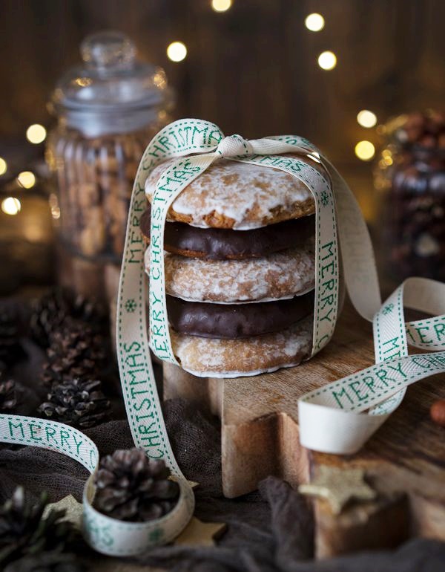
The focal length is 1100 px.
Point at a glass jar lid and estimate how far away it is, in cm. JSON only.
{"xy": [109, 78], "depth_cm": 77.0}
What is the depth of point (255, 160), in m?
0.61
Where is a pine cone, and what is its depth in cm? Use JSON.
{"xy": [134, 486], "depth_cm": 54.4}
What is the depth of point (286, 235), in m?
0.60
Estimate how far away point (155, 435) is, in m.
0.61
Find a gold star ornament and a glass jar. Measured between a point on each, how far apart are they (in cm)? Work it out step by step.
Gold star ornament: pixel (339, 486), depth ≈ 52.5 cm
Glass jar: pixel (102, 143), depth ≈ 75.7 cm
Gap across the image ≈ 23.8 cm
Depth gap = 75.7 - 52.5 = 23.2 cm
Total distance = √(gap across the image² + depth gap²) = √(23.8² + 23.2²) = 33.2 cm
